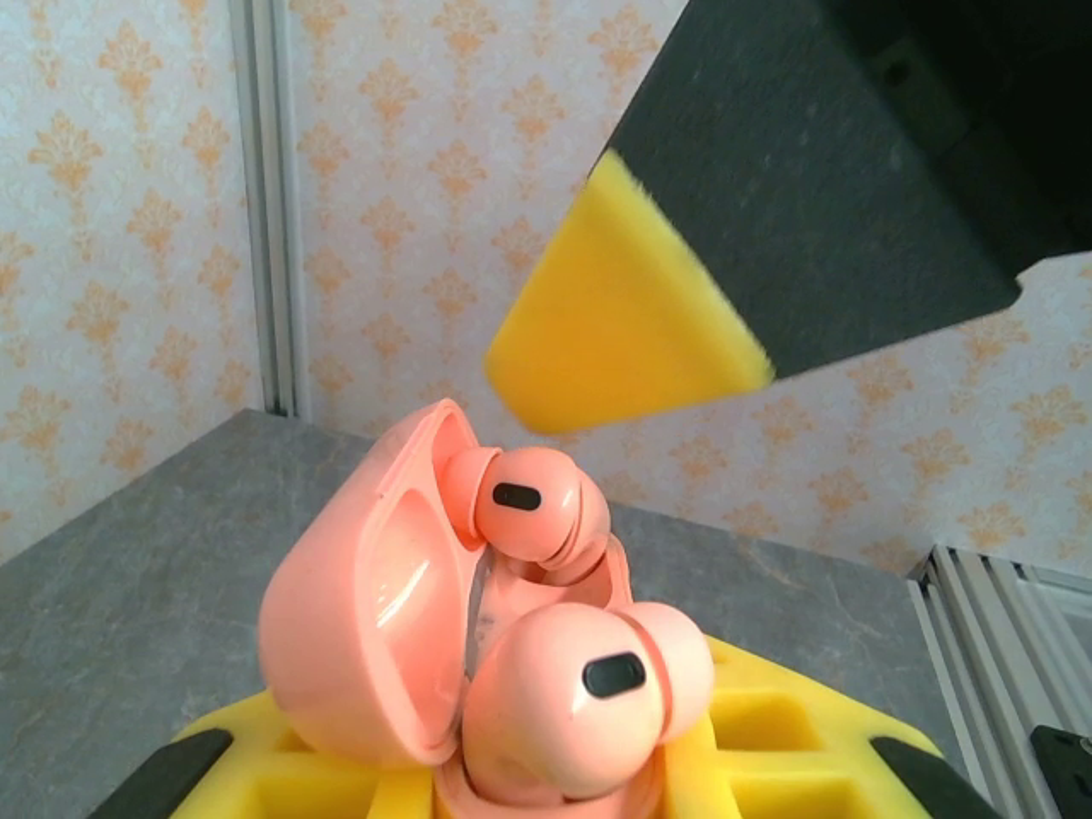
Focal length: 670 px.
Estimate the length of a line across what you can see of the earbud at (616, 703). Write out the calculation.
True size ≈ 2.1 cm
Edges: (464, 707), (708, 702)
Apparent size = √((708 − 464)² + (707 − 702)²) = 244 px
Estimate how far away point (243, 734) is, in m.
0.060
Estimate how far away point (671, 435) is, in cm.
69.3
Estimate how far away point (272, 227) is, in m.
0.689
